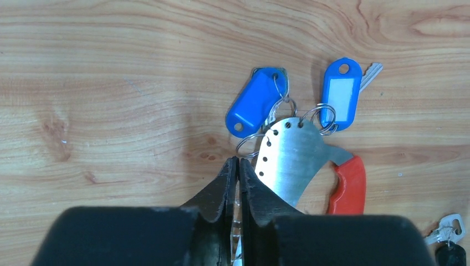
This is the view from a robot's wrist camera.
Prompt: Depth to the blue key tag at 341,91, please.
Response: The distance between the lens and the blue key tag at 341,91 is 15.1 centimeters.

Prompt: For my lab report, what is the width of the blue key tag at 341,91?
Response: A grasp on the blue key tag at 341,91 requires a jaw opening of about 2.3 centimeters.

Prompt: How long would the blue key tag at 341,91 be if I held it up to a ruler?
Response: Measured along its longest side, the blue key tag at 341,91 is about 4.2 centimeters.

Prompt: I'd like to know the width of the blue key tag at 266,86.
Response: The width across the blue key tag at 266,86 works out to 2.1 centimeters.

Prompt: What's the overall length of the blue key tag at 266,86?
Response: The estimated length of the blue key tag at 266,86 is 5.0 centimeters.

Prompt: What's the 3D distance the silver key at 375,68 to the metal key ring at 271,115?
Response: In the real scene, the silver key at 375,68 and the metal key ring at 271,115 are separated by 8.0 centimeters, point to point.

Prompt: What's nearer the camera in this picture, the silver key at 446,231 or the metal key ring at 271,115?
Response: Checking the silver key at 446,231 against the metal key ring at 271,115, the one with less depth is the metal key ring.

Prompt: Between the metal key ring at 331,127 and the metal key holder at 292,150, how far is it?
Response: The metal key ring at 331,127 lies at a distance from the metal key holder at 292,150 of about 3.1 centimeters.

